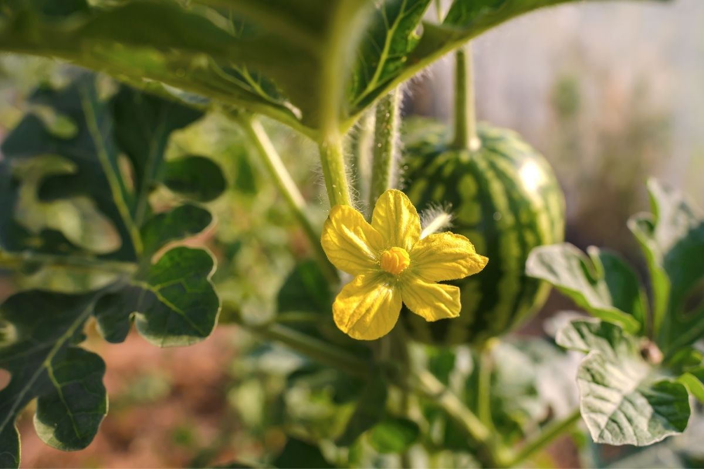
[INFO] the flower petal located at column 446, row 257 width (real) (cm): 1
[INFO] the yellow flower width (real) (cm): 3
[INFO] farther from viewpoint the yellow flower vs the small watermelon: small watermelon
